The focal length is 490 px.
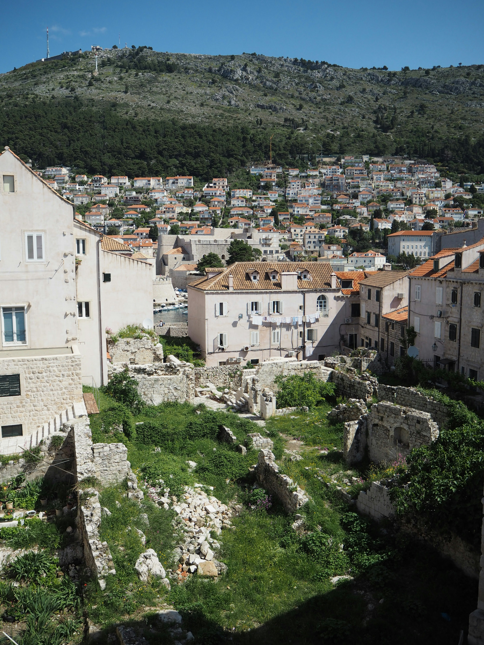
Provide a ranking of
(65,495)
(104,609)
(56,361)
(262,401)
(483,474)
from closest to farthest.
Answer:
1. (104,609)
2. (483,474)
3. (65,495)
4. (56,361)
5. (262,401)

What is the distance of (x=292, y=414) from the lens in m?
24.7

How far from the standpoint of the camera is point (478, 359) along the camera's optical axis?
27.8 metres

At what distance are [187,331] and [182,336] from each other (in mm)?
699

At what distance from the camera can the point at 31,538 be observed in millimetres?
12273

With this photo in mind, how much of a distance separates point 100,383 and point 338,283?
76.7 feet

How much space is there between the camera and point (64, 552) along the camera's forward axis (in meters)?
11.9

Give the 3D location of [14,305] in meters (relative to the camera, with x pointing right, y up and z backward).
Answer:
(-9.45, 0.69, -20.21)

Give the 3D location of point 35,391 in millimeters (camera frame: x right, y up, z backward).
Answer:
(-7600, -2537, -17946)

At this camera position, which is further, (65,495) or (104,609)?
(65,495)

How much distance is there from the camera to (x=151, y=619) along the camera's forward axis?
31.0 ft

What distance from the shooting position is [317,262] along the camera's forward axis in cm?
4631

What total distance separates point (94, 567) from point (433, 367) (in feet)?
86.4

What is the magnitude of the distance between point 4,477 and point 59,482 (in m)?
1.61

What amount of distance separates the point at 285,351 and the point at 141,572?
28672 millimetres

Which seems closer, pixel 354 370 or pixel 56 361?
pixel 56 361

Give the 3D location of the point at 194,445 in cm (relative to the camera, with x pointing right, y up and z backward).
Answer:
(-190, -492, -1950)

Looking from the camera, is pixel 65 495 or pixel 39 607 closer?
pixel 39 607

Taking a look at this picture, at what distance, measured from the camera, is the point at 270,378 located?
28035mm

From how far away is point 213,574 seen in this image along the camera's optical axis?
11.6 metres

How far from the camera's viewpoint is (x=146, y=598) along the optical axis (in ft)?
32.9

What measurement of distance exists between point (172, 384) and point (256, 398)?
4.38 metres

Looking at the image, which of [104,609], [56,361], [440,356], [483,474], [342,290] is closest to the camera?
[104,609]
